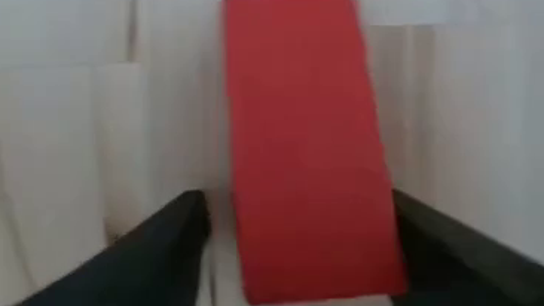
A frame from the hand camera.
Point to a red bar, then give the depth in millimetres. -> (x=306, y=141), 77 millimeters
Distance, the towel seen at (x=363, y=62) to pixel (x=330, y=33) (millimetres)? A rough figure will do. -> not in frame
